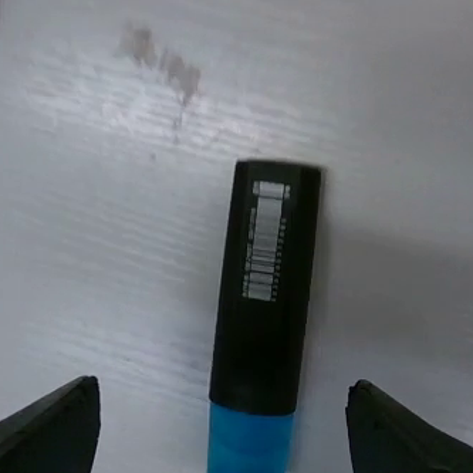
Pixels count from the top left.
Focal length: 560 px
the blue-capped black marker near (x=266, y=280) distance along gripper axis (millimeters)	31
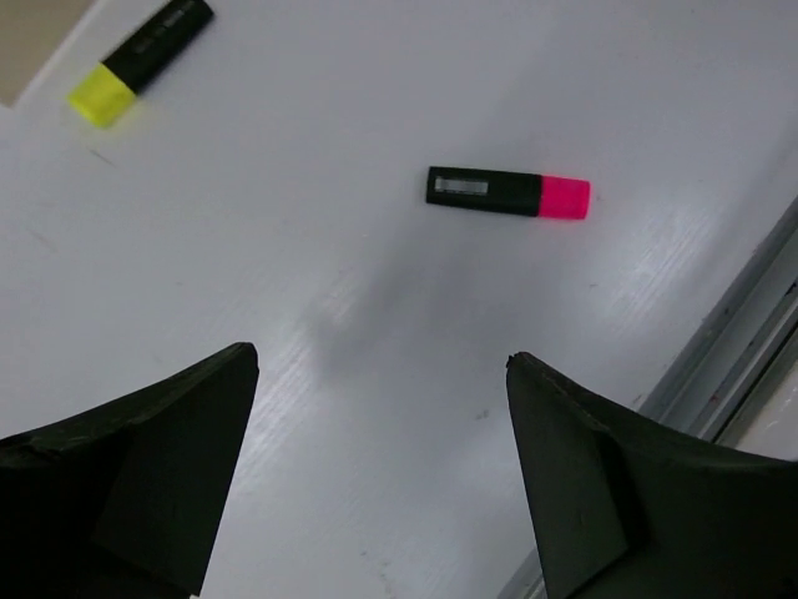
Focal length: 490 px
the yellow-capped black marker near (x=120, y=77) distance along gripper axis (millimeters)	212
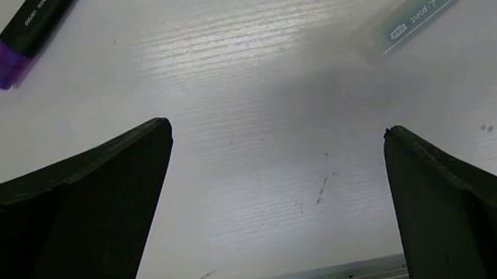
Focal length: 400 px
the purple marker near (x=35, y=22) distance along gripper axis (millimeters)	128
